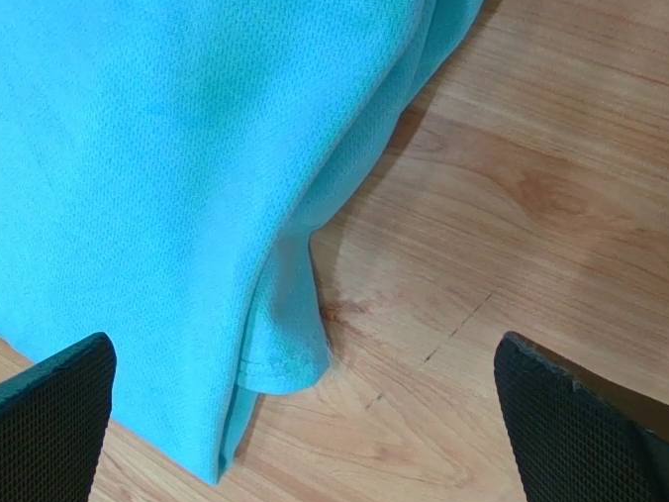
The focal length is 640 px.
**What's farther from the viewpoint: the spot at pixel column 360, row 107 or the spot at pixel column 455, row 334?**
the spot at pixel column 455, row 334

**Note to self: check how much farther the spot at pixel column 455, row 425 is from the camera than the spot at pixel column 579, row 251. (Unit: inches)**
1.1 inches

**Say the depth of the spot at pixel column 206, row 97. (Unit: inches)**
7.4 inches

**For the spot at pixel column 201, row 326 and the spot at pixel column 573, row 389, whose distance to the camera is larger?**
the spot at pixel column 201, row 326

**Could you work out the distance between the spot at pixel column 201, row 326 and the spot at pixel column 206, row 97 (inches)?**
3.0 inches

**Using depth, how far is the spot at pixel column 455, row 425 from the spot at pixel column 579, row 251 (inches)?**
2.7 inches

